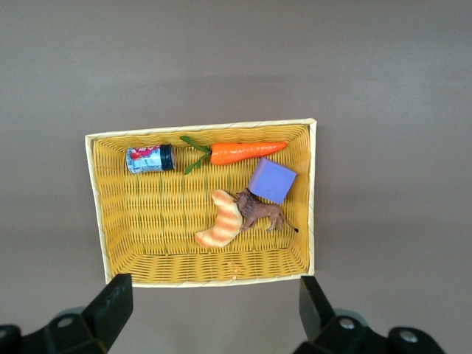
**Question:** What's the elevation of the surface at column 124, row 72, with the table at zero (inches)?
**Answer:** 0.0

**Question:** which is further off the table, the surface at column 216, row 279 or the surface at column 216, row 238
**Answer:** surface at column 216, row 279

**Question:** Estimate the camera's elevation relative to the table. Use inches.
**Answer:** 21.6

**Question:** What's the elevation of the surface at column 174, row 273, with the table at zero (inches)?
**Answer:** 1.7

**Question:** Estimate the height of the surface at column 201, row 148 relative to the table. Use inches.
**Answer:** 0.7

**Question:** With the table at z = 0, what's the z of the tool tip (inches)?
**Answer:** 15.6

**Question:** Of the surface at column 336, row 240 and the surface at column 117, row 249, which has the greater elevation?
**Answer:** surface at column 117, row 249

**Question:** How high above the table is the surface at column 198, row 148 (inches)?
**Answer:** 0.8

